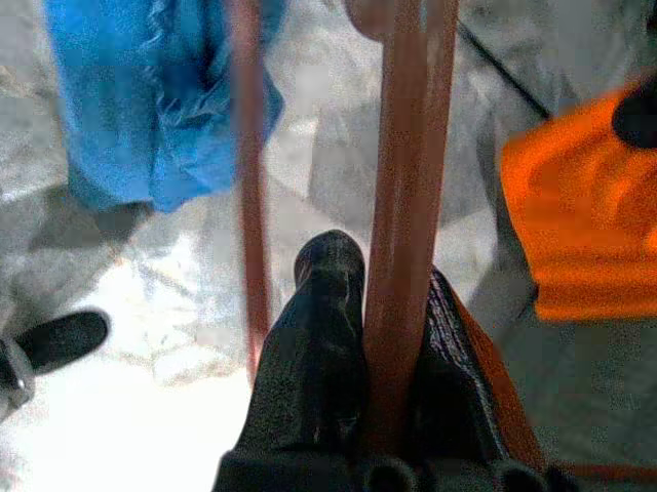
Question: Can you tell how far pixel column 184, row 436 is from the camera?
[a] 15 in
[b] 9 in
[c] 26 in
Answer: [c]

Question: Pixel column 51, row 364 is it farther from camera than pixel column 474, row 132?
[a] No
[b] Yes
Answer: [a]

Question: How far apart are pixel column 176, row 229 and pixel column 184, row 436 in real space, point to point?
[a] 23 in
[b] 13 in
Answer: [b]

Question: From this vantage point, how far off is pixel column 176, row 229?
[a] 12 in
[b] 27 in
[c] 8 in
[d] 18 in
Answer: [b]

